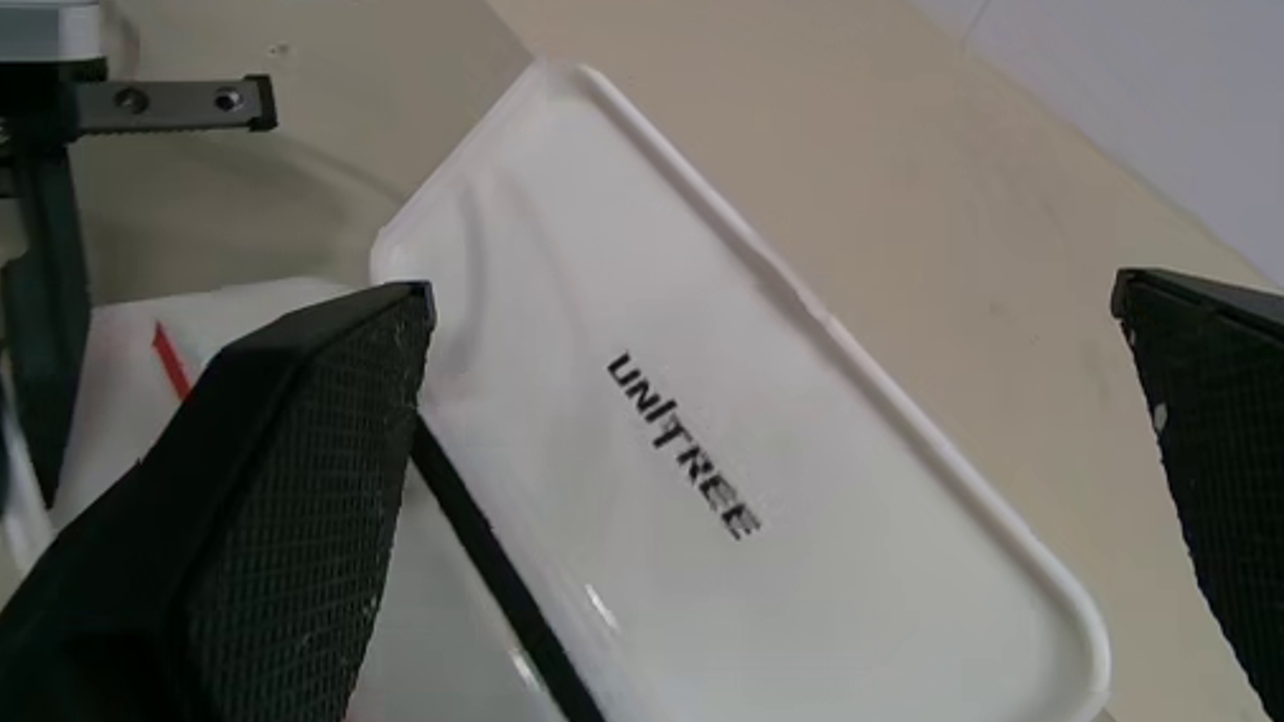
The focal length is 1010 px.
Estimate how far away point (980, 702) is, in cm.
20.0
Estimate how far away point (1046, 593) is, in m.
0.201
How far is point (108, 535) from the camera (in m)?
0.060
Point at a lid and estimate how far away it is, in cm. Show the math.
Pixel: (819, 631)
Endpoints: (554, 629), (859, 349)
Size in pixels = √((859 − 554)² + (629 − 349)²) = 414 px
True size ≈ 9.5 cm
Depth = focal length × true size / size in pixels = 1010 × 9.5 / 414 = 23.2 cm
